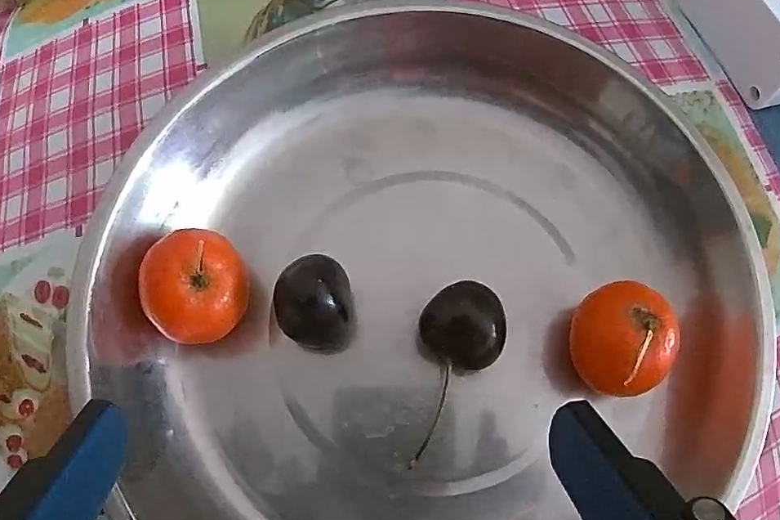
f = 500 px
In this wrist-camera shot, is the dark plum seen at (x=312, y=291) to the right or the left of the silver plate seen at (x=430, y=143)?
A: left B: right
A
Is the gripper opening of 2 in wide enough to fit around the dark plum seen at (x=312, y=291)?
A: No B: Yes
B
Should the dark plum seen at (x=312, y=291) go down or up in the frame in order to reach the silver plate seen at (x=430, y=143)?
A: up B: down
A
